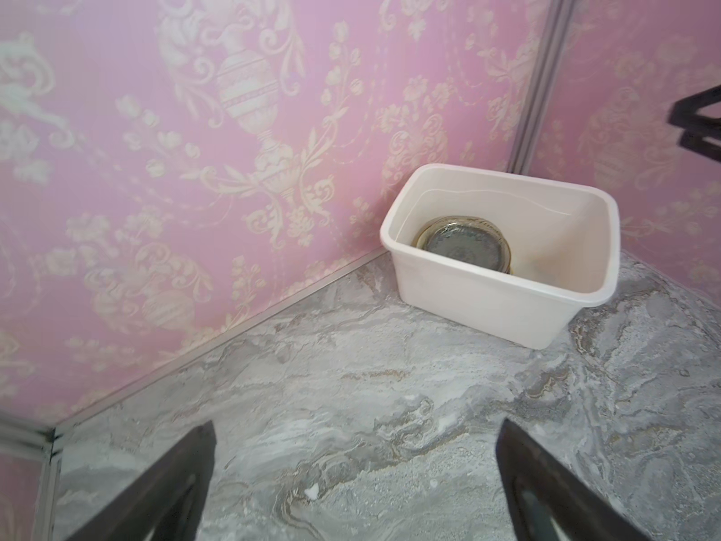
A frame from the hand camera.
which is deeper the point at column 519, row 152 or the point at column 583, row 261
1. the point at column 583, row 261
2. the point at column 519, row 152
2

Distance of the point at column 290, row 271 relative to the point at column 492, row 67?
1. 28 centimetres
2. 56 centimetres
2

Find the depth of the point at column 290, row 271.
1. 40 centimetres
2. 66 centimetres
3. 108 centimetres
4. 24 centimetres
2

